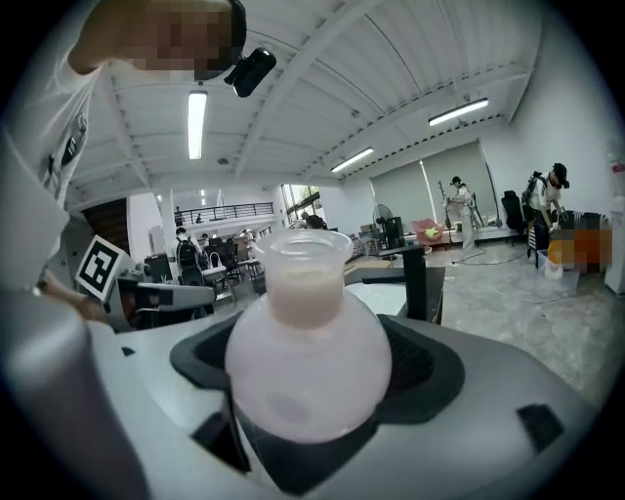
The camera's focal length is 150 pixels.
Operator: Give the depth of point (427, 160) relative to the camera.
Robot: 302.0 centimetres
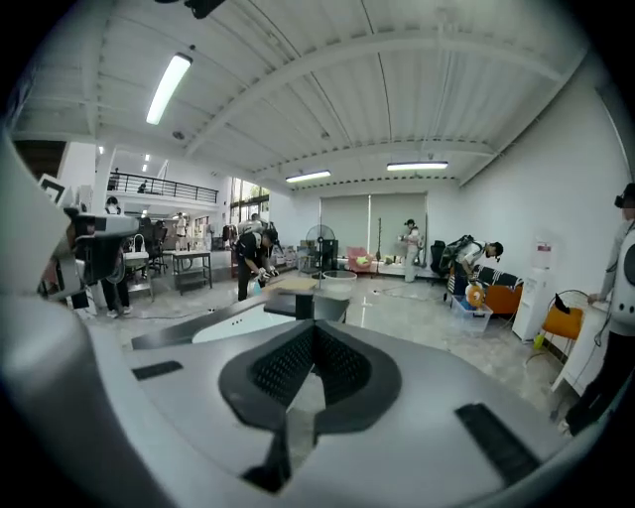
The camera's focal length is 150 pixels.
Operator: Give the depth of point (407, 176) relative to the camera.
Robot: 346.8 centimetres
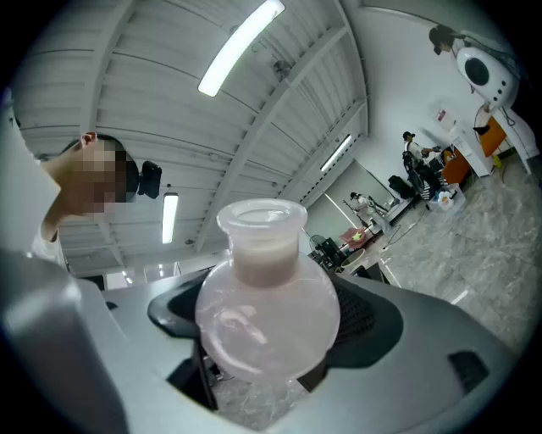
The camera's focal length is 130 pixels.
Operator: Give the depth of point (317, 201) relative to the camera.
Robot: 492.7 centimetres
